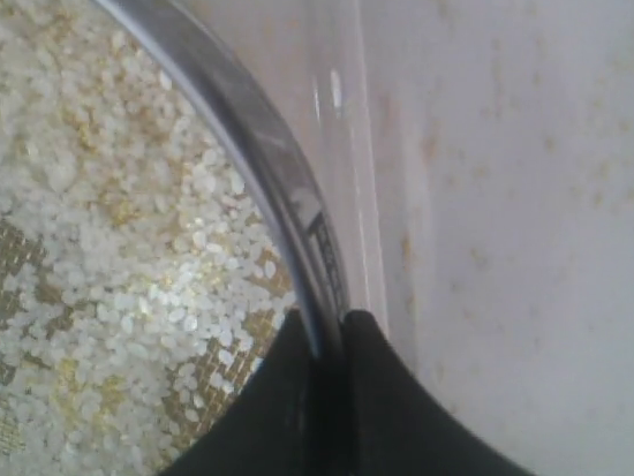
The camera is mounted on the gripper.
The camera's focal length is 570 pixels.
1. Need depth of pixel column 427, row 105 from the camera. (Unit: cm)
It's roughly 16.5 centimetres from the lens.
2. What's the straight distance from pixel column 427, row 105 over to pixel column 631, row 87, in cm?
It comes to 5.4 centimetres.
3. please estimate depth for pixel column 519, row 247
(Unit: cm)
17.6 centimetres, roughly.
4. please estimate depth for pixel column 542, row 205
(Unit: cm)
Pixel column 542, row 205 sits about 17.0 centimetres away.
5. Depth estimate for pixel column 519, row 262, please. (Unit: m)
Estimated at 0.177 metres.
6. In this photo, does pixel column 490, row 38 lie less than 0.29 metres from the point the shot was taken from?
yep
